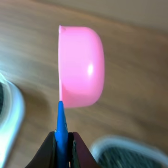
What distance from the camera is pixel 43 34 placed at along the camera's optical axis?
0.413 metres

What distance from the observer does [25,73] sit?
384 millimetres

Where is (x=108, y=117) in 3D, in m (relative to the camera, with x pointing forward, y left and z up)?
(0.368, -0.056, -0.079)

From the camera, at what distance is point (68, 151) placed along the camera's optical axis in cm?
7.8

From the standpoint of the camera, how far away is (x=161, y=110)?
37.7cm

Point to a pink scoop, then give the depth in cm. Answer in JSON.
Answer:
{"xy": [81, 67], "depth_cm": 10.5}

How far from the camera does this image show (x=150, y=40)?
16.45 inches

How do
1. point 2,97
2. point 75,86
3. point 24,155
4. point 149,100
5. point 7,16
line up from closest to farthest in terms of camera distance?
point 75,86, point 2,97, point 24,155, point 149,100, point 7,16

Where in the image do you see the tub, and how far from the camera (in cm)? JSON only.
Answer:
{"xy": [122, 143], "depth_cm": 28.8}

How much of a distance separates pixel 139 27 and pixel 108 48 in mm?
102

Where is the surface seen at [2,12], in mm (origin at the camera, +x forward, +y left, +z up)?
(425, 245, 217)

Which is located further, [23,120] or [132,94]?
[132,94]

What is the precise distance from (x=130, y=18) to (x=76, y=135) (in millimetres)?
389

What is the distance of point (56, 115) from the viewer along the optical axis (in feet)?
1.193

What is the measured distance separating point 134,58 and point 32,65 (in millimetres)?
265

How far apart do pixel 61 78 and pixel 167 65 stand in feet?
1.229

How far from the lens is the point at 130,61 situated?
0.403m

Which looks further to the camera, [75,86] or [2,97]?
[2,97]

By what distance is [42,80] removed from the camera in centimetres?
38.2
